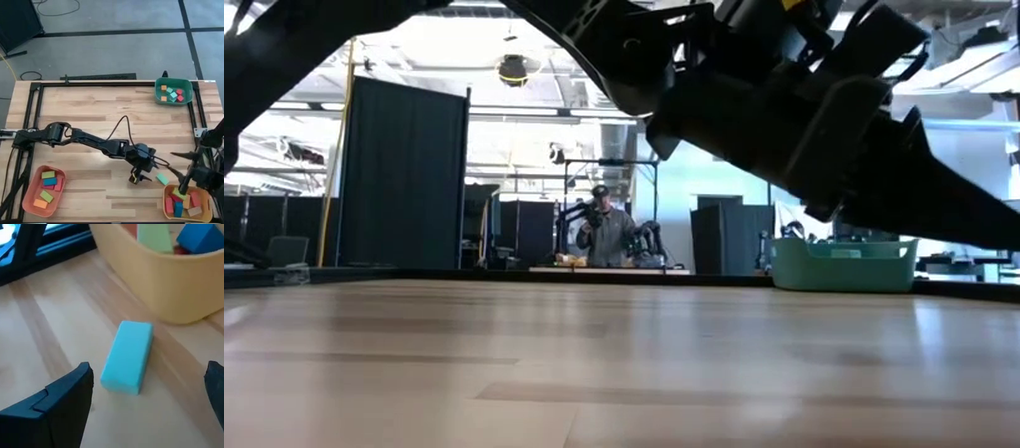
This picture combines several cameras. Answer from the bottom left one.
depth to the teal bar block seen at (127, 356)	15.5 centimetres
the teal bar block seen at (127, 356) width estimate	3.0 centimetres
